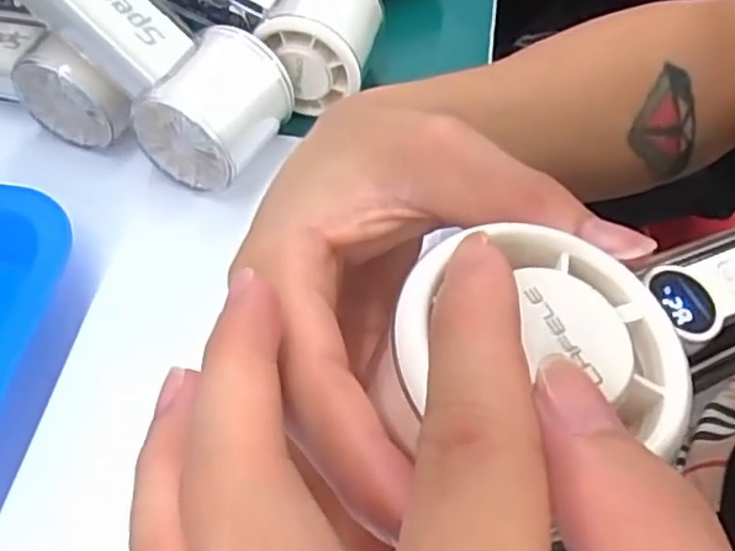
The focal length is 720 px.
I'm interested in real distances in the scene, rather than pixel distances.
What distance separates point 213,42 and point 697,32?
0.213 m

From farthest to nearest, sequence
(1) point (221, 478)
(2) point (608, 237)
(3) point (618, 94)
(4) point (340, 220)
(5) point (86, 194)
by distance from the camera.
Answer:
(5) point (86, 194), (3) point (618, 94), (4) point (340, 220), (2) point (608, 237), (1) point (221, 478)

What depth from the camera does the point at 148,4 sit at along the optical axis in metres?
0.313

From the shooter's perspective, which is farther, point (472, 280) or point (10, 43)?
point (10, 43)

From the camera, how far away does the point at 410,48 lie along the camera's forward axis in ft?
1.399

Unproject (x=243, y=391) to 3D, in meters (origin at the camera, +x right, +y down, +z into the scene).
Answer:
(-0.020, 0.019, 0.118)

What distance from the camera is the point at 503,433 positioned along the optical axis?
103mm

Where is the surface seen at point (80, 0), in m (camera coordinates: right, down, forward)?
(-0.123, -0.118, 0.302)

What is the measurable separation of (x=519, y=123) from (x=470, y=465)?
0.620 feet

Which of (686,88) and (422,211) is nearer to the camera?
(422,211)

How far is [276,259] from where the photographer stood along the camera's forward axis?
166 millimetres

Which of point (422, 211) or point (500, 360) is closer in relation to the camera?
point (500, 360)

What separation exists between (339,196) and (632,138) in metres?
0.165

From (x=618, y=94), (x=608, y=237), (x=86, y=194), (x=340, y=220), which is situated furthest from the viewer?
(x=86, y=194)

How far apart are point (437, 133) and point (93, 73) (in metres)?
0.213

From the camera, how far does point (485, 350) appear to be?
0.112 meters

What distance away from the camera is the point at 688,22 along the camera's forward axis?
314mm

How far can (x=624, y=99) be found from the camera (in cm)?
29.3

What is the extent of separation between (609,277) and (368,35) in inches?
10.30

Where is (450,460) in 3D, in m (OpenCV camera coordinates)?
(0.012, 0.026, 0.101)

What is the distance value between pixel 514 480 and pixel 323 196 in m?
0.102

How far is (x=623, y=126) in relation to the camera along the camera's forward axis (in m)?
0.292

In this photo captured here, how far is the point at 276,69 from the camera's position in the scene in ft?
1.102
